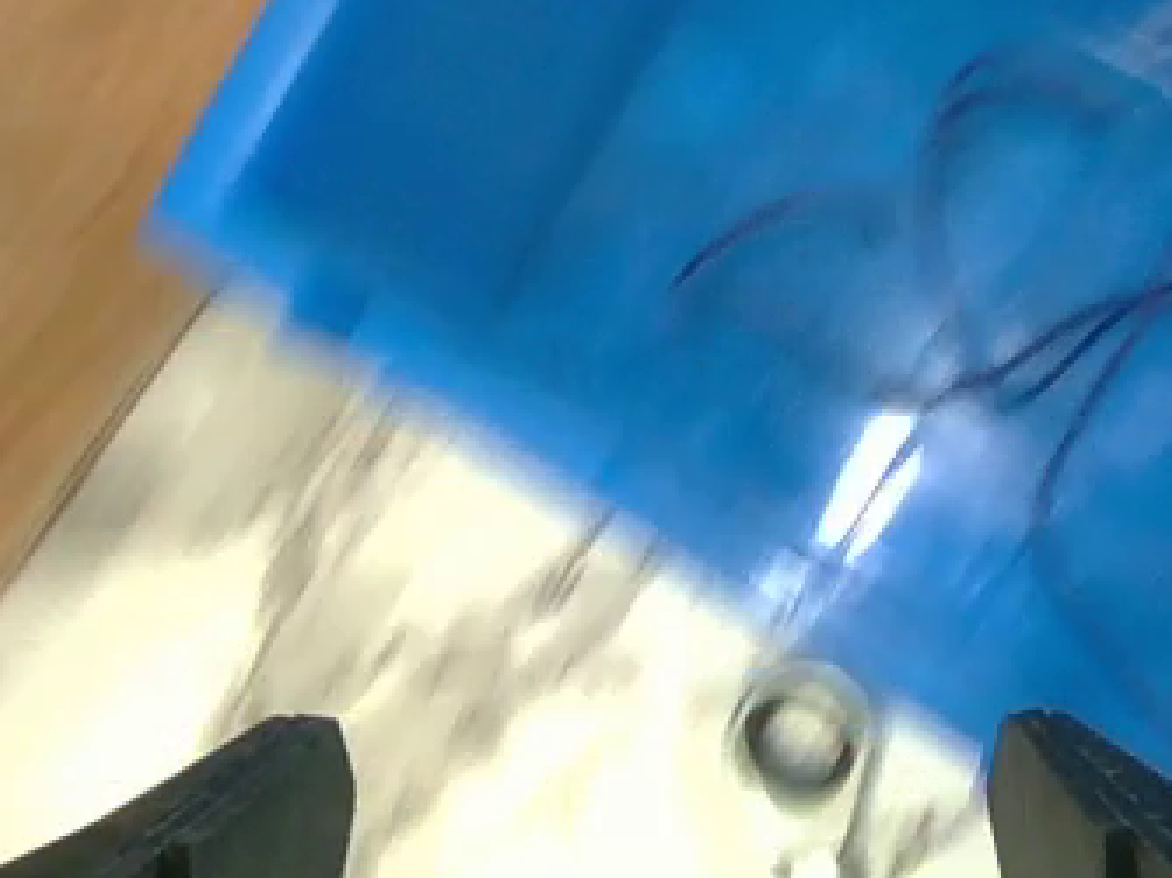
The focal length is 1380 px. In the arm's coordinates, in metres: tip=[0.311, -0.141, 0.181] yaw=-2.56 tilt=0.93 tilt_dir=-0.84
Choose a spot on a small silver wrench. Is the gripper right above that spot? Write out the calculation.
Small silver wrench: at (802, 729)
Spot straight below the gripper: (836, 685)
Gap right in the image ~ -0.008 m
Gap up in the image ~ -0.010 m
Image right, in the arm's axes = (cos(yaw), sin(yaw)) = (cos(-2.56), sin(-2.56)) = (-0.836, -0.549)
Image up, in the arm's axes = (-sin(yaw), cos(yaw)) = (0.549, -0.836)
Move = gap right * image right + gap up * image up = -0.008 * (-0.836, -0.549) + (-0.010) * (0.549, -0.836) = (0.001, 0.013) m
Goal = tip + move = (0.311, -0.141) + (0.001, 0.013) = (0.312, -0.128) m
Length of the move = sqrt(0.001**2 + 0.013**2) = 0.013 m
Lined up (within 0.02 m)? 0.013 < 0.02, so yes
